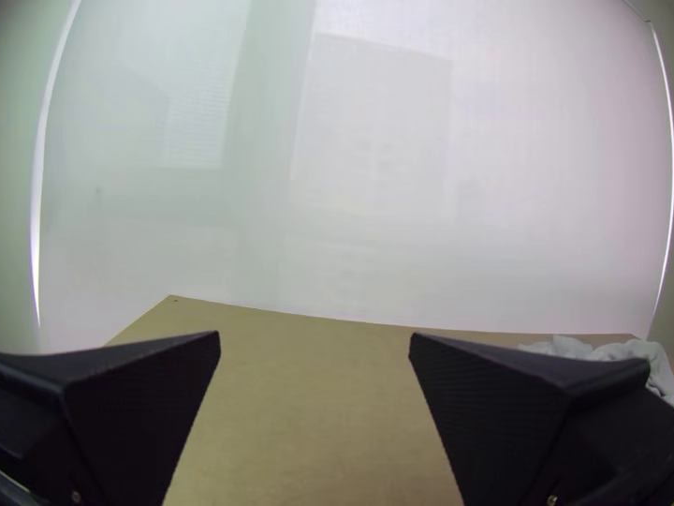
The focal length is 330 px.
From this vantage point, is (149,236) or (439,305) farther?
(439,305)

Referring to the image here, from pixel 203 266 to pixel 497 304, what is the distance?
0.583 metres

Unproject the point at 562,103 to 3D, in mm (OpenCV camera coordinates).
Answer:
(540, -353, 568)

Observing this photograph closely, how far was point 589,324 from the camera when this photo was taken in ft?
2.151

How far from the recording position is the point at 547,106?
0.565m

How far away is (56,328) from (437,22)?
3.556ft

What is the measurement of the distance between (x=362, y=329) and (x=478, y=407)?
0.489 metres

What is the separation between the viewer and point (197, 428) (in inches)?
9.44

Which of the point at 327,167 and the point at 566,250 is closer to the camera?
the point at 327,167

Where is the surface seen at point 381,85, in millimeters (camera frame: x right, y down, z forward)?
(85, -304, 530)

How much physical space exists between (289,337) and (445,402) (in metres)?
0.410

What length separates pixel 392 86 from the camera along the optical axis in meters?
0.532

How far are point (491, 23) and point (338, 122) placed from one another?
450 mm

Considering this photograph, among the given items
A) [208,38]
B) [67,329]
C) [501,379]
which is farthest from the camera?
[67,329]

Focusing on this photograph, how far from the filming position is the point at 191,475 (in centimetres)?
18.4

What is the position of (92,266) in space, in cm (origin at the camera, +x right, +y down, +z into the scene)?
(-49.7, 2.6, 52.2)

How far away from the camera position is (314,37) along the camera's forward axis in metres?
0.503

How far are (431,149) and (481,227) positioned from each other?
7.03 inches

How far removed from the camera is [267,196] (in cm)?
54.0

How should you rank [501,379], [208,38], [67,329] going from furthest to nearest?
[67,329] > [208,38] > [501,379]

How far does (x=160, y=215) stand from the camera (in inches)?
20.67

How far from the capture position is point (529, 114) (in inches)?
22.23
